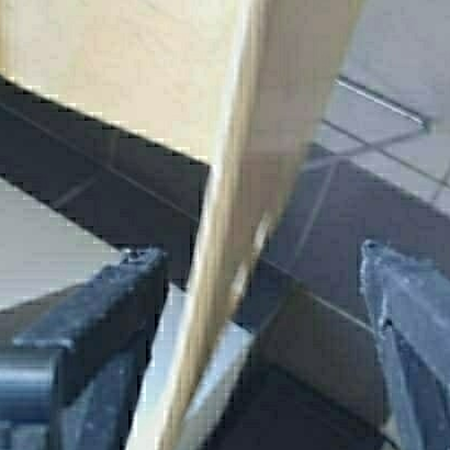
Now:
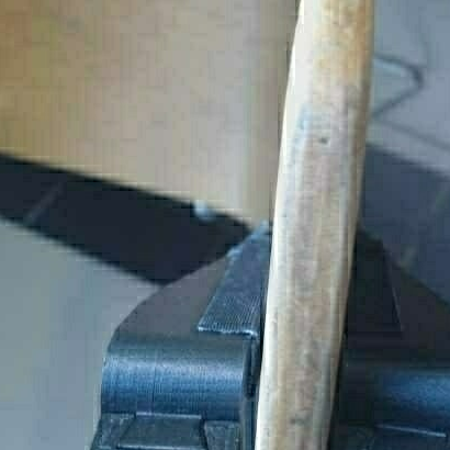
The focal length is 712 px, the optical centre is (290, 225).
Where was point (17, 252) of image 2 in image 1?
[73, 246]
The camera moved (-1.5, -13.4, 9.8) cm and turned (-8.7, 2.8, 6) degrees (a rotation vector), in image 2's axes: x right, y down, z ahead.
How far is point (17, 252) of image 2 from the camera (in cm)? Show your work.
Same point in image 1: (73, 246)
Lens distortion: small
With the camera's turn undone = (73, 246) rotated by (8.7, -2.8, -6) degrees = (31, 162)
Shift in y = 162 - 252 = -90 px
Pixels from centre = 162 - 225 = -63 px
Depth = (focal length * move down - pixels from centre * move ahead) / shift = (712 * (-13.4) - (-63) * 9.8) / (-90) = (-9540.8 - (-617.4)) / (-90) = -8923.4 / (-90) = 99.1 cm
